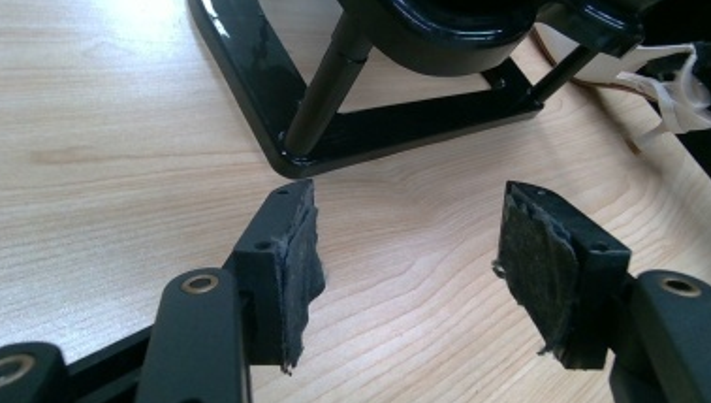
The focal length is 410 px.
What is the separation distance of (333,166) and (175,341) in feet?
0.555

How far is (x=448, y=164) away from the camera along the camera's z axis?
274 mm

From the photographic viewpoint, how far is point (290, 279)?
0.269 feet

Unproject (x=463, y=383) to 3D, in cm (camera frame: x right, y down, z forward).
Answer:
(5.3, 8.8, 19.5)

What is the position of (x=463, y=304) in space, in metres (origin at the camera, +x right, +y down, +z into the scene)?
(0.059, 0.056, 0.219)

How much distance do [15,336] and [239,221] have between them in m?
0.085

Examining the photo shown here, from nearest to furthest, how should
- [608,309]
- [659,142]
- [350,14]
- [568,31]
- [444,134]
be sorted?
1. [608,309]
2. [350,14]
3. [568,31]
4. [444,134]
5. [659,142]

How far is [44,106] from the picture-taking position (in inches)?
6.84

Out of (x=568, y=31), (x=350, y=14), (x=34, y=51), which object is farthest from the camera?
(x=568, y=31)

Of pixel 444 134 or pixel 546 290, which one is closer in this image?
pixel 546 290

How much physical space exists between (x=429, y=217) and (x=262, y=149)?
103 mm

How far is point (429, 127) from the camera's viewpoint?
269 mm

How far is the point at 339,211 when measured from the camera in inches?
8.42

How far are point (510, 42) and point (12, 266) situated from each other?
0.199 meters

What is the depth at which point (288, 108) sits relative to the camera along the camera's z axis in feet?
0.720

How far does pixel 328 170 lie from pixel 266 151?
3.5cm

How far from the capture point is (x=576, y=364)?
7.7cm

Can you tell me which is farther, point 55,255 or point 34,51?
point 34,51

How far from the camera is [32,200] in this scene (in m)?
0.154

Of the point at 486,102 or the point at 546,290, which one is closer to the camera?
the point at 546,290

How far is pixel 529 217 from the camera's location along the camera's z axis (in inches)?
3.55

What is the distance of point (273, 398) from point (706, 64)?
0.459m

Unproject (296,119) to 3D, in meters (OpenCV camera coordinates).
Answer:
(-0.027, -0.038, 0.191)
